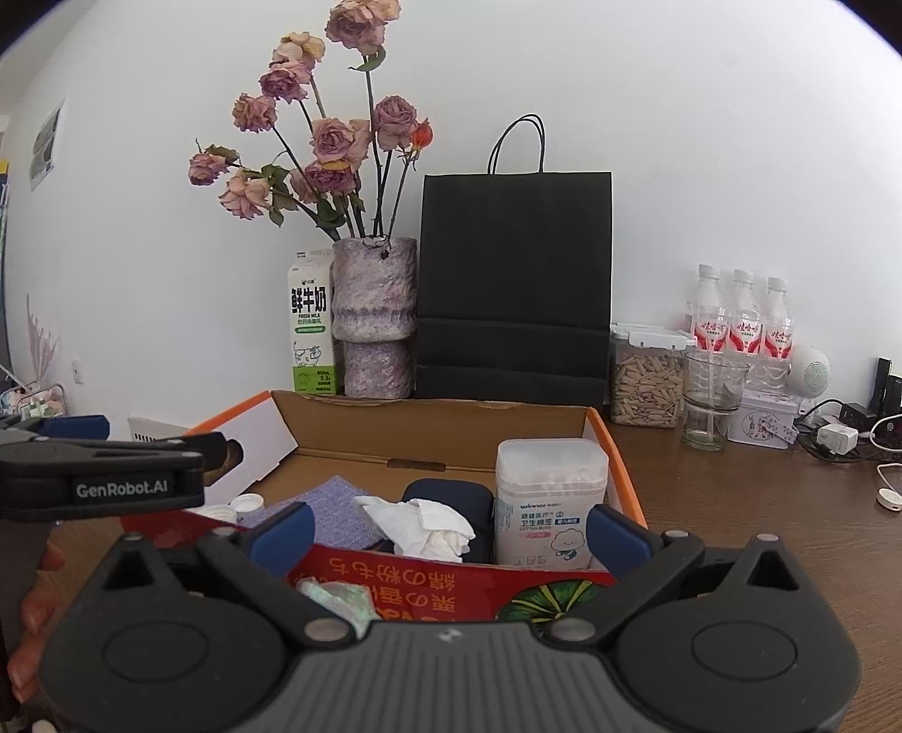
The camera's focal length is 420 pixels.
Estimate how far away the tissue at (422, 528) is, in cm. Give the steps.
True size ≈ 5.5 cm
Endpoints: (369, 521), (475, 536)
Apparent size = √((475 - 369)² + (536 - 521)²) = 107 px
Depth = focal length × true size / apparent size = 420 × 5.5 / 107 = 21.6 cm
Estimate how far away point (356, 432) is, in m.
0.414
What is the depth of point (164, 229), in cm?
76.9
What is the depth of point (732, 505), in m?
0.319
